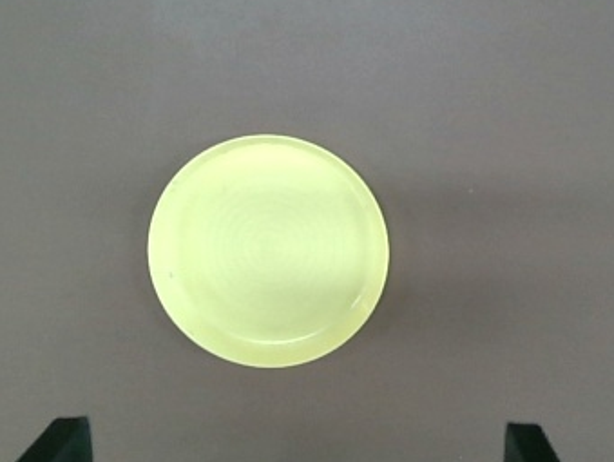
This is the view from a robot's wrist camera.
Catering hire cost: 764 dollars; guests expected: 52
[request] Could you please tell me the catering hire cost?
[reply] The catering hire cost is 764 dollars.
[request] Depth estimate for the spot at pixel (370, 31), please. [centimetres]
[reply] 52.0
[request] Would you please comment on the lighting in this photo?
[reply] The lighting is fairly soft, with a bright sheen on the plate and faint shadows on the surface.
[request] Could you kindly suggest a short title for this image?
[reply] Lone Plate on Grey
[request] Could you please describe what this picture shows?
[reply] A round, pale yellow-green plate sits on a plain grey surface, with two dark gripper tips visible at the bottom corners.
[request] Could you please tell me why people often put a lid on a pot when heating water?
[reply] A lid keeps heat in, so the water boils faster and uses less energy.
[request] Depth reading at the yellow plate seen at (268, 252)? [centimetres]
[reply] 55.9
